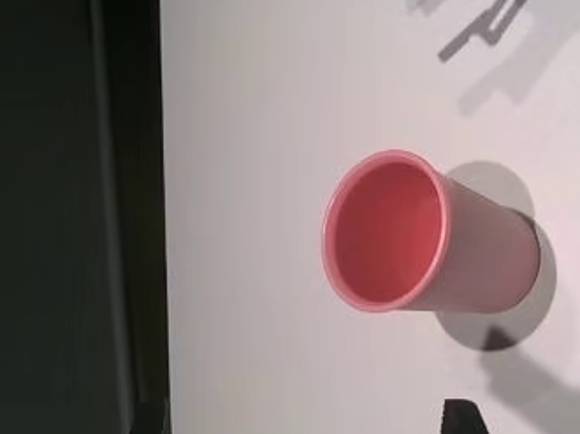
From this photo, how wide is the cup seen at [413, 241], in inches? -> 2.3 inches
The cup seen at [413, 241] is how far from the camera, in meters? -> 0.329 meters
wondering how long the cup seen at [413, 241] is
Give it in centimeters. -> 9.6 centimeters
